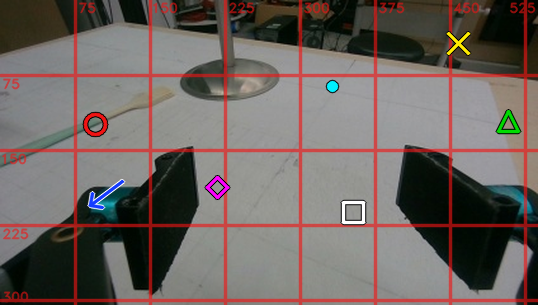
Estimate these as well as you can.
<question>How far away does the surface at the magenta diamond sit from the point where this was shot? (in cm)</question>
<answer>Around 24.1 cm</answer>
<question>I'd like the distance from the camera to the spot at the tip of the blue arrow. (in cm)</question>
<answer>Around 7.3 cm</answer>
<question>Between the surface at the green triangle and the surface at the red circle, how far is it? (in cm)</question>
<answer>Around 48.8 cm</answer>
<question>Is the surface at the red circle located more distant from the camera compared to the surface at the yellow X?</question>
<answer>No</answer>
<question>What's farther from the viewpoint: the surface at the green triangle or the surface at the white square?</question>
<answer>The surface at the green triangle</answer>
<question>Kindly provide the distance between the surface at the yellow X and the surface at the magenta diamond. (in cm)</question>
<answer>Around 256.6 cm</answer>
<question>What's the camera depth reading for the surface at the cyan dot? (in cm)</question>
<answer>Around 39.7 cm</answer>
